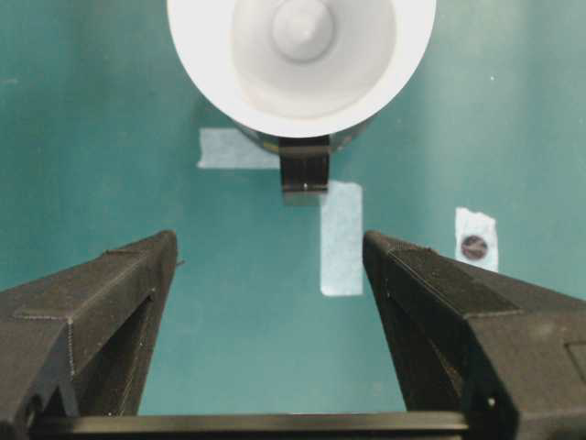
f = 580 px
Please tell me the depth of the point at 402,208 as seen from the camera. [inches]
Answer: 10.0
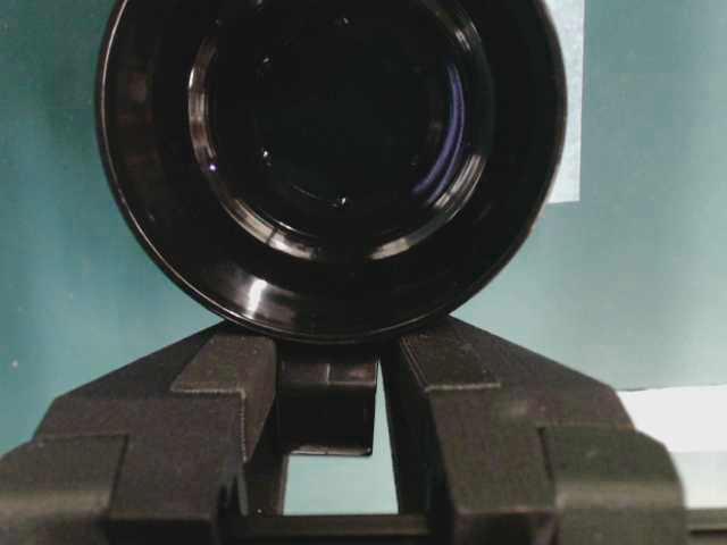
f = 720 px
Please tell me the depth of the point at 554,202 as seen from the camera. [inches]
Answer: 6.9
